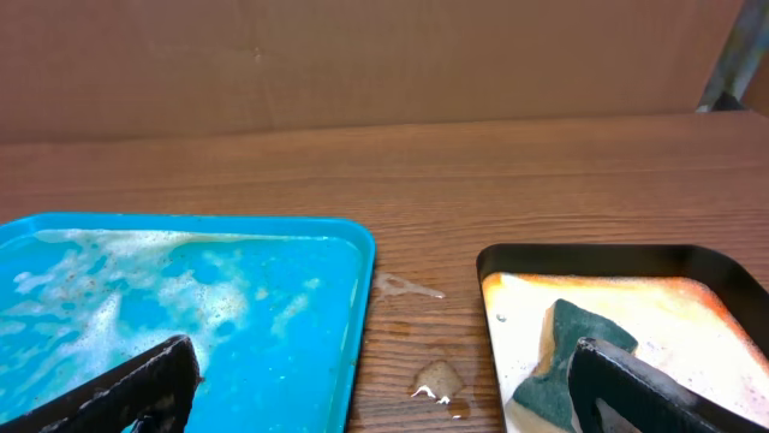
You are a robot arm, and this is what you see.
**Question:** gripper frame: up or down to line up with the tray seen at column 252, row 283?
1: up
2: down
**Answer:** 2

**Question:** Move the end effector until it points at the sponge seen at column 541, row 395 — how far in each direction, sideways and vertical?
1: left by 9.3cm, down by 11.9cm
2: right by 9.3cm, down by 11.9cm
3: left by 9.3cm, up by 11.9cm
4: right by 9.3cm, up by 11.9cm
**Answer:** 2

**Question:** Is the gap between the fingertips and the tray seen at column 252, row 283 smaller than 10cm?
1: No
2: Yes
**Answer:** 1

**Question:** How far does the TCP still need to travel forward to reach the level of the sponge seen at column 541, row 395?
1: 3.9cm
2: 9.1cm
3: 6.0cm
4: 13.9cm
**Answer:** 2

